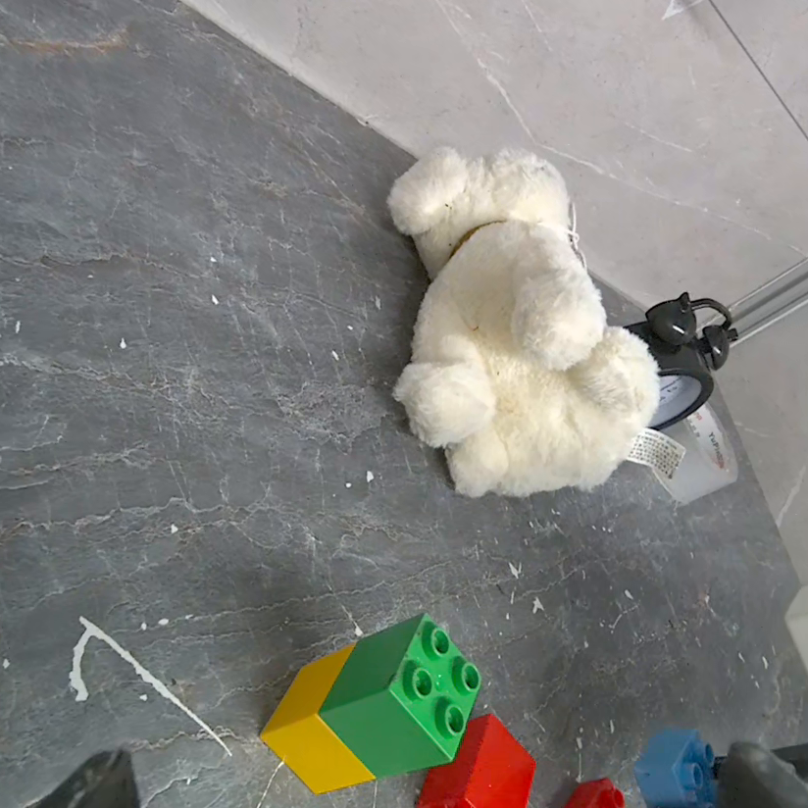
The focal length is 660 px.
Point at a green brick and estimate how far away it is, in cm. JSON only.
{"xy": [399, 702], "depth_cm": 20.6}
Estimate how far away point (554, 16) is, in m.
0.519
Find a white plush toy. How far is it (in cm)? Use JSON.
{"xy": [530, 387], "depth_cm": 38.1}
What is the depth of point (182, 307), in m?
0.316
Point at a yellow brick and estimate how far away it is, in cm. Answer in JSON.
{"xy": [301, 738], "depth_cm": 23.8}
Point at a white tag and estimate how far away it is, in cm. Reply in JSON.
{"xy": [654, 449], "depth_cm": 39.7}
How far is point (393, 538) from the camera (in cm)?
34.3
